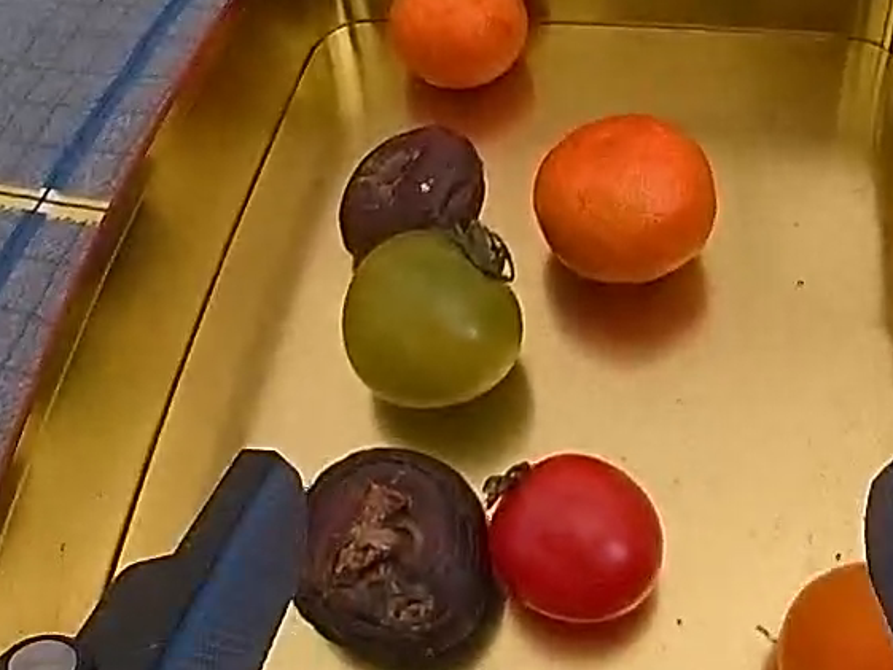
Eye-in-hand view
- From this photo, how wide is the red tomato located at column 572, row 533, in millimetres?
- 30 millimetres.
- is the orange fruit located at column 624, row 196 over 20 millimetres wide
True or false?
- True.
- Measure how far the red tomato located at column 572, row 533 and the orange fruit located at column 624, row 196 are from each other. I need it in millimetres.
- 74 millimetres.
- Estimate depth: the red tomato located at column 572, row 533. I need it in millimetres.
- 159 millimetres.
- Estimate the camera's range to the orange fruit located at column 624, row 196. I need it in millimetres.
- 205 millimetres.
